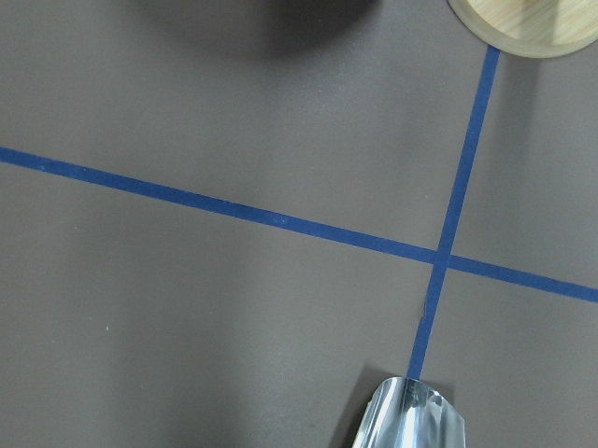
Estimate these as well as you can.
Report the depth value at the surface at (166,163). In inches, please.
12 inches

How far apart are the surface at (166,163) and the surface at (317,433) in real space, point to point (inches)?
9 inches

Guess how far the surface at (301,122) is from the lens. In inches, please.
12 inches

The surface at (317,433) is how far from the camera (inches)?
12 inches

